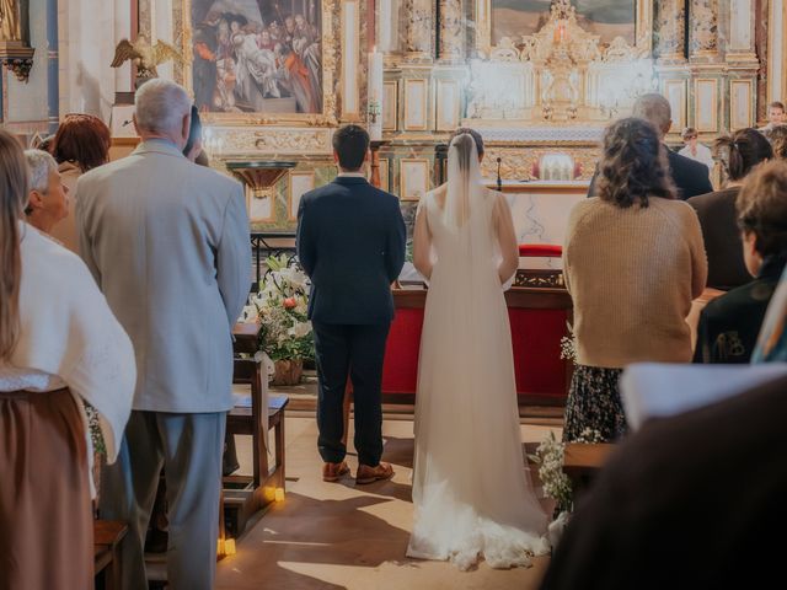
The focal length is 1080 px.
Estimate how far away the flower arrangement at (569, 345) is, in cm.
621.9
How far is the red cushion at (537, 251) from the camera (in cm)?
753.5
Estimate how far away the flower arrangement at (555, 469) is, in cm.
366.6
